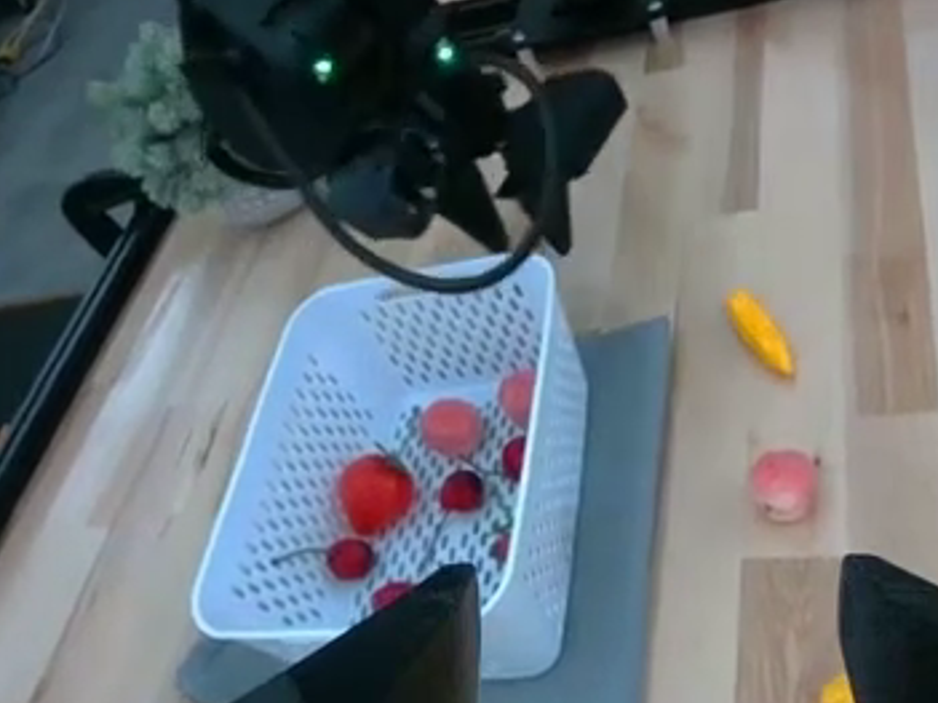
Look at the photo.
Tell me the width of the strawberry at pixel (x=372, y=487) in the real world. Answer: Roughly 3.9 centimetres
Please estimate how far the small dark red round fruit at pixel (x=348, y=557) lies from the strawberry at pixel (x=372, y=487). Answer: Roughly 3.7 centimetres
